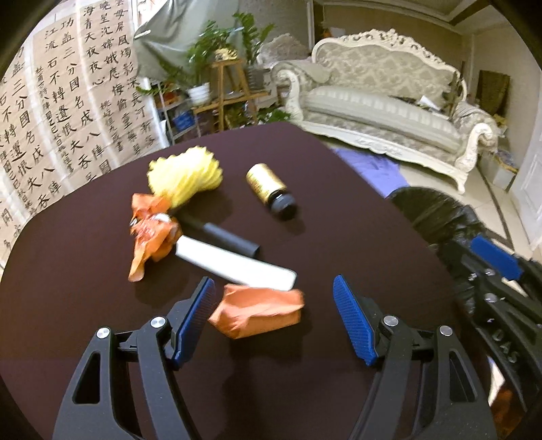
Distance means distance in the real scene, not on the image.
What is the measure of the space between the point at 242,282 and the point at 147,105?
4.017ft

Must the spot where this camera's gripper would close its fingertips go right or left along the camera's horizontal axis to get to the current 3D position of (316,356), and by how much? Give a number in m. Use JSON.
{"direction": "right", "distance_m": 0.027}

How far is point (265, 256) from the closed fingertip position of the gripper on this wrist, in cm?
3.4

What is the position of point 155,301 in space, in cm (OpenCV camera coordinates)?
(-9.2, 5.7, 13.6)

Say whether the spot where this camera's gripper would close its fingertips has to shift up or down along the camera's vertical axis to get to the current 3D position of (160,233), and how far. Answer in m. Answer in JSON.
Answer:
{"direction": "up", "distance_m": 0.031}

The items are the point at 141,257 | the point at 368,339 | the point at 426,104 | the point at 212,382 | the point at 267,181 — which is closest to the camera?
the point at 368,339

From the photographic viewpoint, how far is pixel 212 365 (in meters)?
0.106

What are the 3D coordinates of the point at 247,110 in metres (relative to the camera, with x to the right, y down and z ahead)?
(-0.188, -0.843, 1.315)

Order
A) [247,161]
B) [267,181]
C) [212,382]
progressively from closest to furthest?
[212,382]
[267,181]
[247,161]

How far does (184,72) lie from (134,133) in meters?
0.512

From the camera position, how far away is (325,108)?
134.3cm

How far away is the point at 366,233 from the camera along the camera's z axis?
17.1 cm

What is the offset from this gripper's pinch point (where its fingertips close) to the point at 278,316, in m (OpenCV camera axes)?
(0.003, 0.017, -0.017)

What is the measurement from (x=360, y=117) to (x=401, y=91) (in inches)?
28.40

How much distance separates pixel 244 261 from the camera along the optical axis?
5.85 inches

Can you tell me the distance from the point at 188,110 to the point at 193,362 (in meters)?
1.660

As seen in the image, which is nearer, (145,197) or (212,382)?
(212,382)

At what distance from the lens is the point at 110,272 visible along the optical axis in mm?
153

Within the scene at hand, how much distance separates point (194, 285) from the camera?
14.6 centimetres

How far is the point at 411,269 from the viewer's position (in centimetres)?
14.3

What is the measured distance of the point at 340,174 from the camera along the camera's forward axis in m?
0.234

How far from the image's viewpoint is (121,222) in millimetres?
201

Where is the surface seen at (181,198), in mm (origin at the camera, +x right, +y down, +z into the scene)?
(-85, -27, 176)

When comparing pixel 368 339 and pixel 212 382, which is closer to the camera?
pixel 368 339

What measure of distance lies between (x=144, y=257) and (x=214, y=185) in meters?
0.111

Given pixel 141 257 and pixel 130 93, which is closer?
pixel 141 257

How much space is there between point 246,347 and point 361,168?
1454mm
